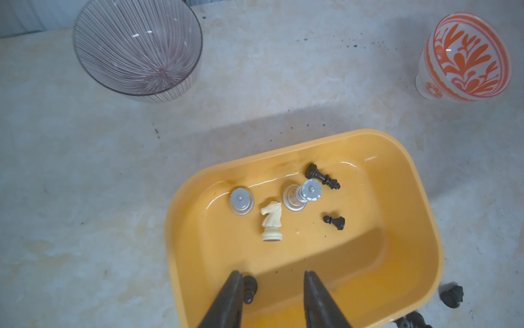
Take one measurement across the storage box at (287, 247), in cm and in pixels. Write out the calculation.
True span ≈ 24.2 cm
Edges: (170, 275), (432, 213)
Span in the image = √((432 - 170)² + (275 - 213)²) = 269 px
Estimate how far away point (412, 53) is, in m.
0.29
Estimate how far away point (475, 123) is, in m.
0.29
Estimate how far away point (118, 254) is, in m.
0.20
